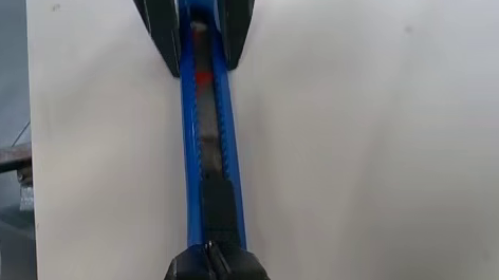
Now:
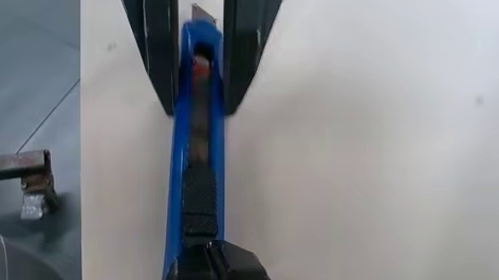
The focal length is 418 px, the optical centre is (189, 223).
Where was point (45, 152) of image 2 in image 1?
hidden
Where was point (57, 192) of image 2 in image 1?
hidden
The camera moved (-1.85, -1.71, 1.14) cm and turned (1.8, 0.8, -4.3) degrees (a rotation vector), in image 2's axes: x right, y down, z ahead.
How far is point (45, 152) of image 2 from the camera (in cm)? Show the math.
Match in image 1: hidden, so can't triangulate
Estimated depth: about 79.6 cm
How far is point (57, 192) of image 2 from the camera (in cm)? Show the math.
Match in image 1: hidden, so can't triangulate
Estimated depth: about 89.1 cm
